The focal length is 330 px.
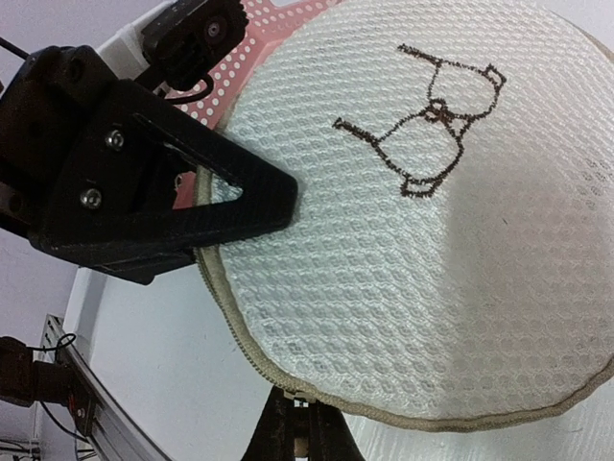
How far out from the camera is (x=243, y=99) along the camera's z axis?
4.46 inches

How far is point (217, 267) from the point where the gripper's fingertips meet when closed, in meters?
0.048

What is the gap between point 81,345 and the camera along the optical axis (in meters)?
0.436

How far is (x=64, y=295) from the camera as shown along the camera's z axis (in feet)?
1.744

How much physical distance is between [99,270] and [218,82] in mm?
328

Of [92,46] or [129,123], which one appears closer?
[129,123]

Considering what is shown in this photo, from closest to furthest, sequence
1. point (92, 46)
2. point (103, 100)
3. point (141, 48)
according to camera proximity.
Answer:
1. point (103, 100)
2. point (141, 48)
3. point (92, 46)

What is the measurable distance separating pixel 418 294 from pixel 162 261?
8.2 centimetres

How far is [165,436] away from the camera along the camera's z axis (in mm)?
264

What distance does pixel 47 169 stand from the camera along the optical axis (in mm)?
90

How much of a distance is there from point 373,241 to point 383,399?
0.136 ft

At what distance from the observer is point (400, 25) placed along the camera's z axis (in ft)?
0.335

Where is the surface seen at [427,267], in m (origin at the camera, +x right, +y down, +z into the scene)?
(0.033, 0.009, 0.080)

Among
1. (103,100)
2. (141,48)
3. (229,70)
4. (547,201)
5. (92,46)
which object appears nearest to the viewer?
(547,201)

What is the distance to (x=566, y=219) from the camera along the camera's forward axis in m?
0.069

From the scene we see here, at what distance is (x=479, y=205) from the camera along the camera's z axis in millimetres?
79

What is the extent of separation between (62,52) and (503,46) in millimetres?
155

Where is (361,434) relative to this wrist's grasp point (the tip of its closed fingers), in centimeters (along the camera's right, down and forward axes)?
(3.7, 7.3, 8.0)

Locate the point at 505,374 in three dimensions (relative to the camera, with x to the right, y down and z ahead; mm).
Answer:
(51, 35, 65)

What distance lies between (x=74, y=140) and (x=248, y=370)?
0.204 meters

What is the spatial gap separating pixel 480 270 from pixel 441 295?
0.012 meters

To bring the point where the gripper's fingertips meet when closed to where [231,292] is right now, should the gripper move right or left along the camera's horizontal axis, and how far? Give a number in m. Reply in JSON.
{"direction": "left", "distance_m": 0.021}

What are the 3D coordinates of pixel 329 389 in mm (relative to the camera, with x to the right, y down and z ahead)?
(7, 40, 77)

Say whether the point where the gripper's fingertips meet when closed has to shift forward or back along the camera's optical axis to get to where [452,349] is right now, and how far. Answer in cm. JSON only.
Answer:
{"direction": "back", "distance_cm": 2.2}

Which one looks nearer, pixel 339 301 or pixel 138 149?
pixel 339 301

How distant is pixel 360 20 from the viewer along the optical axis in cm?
10.8
